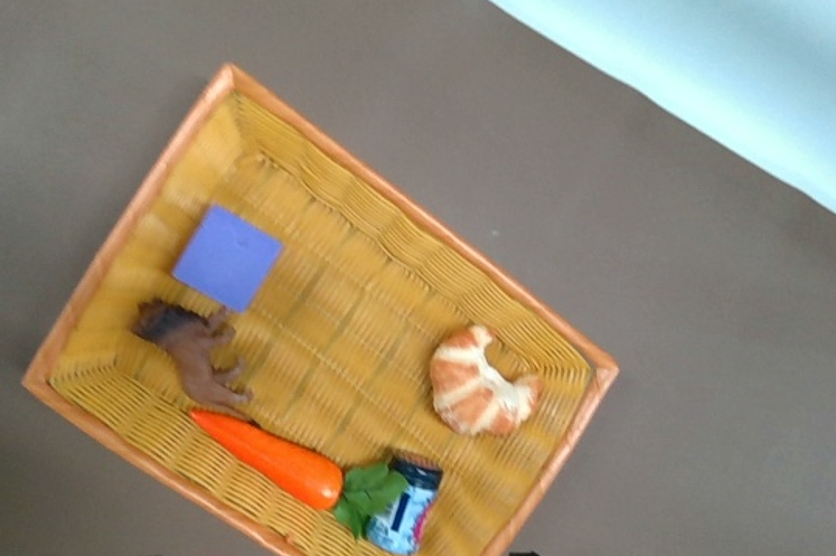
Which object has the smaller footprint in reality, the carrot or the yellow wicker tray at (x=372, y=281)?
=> The carrot.
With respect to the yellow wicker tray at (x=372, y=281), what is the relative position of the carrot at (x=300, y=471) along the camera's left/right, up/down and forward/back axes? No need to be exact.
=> Left 2 inches / down 6 inches / back 1 inch.
